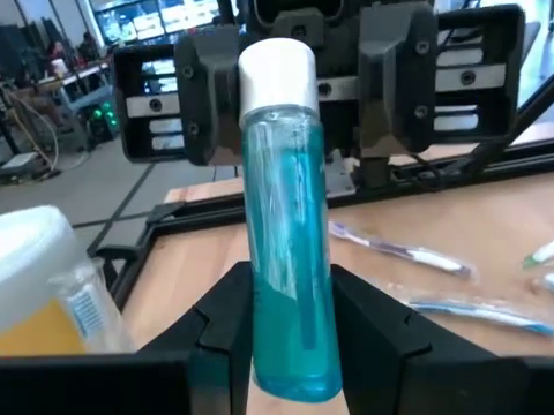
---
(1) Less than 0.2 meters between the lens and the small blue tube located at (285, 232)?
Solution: yes
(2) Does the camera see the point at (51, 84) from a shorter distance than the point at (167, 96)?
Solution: no
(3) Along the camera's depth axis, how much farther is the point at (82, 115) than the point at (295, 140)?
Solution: about 4.10 meters
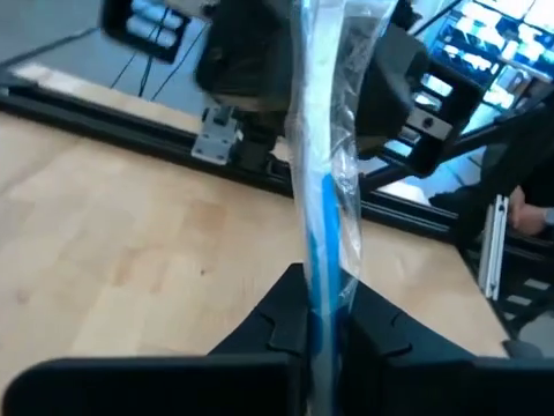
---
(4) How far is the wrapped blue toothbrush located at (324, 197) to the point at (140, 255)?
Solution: about 0.32 meters
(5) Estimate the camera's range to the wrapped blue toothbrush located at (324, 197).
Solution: about 0.09 meters
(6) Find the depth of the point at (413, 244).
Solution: about 0.56 meters
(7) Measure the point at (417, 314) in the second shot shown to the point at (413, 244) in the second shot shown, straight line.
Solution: about 0.15 meters
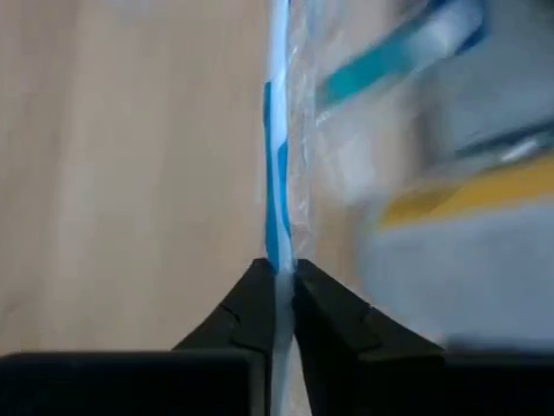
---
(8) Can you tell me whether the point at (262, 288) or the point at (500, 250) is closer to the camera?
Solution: the point at (262, 288)
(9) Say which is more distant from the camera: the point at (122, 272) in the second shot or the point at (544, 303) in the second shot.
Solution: the point at (544, 303) in the second shot
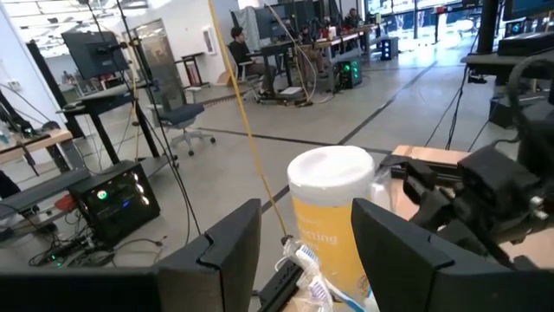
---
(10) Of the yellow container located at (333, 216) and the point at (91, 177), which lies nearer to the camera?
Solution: the yellow container located at (333, 216)
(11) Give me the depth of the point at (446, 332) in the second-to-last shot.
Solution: about 0.23 meters
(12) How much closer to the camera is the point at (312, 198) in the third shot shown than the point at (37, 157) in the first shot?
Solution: 3.65 meters
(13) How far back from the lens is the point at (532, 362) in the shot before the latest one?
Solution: about 0.04 meters
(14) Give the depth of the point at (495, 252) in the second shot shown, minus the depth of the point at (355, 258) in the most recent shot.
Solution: 0.19 meters
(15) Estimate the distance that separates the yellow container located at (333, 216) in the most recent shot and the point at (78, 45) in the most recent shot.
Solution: about 2.72 meters
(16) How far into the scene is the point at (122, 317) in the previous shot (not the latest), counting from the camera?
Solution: about 0.16 meters
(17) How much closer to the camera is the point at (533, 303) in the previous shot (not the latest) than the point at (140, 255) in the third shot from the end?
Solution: 0.17 meters
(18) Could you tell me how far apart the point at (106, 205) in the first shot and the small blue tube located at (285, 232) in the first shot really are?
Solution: about 3.02 meters
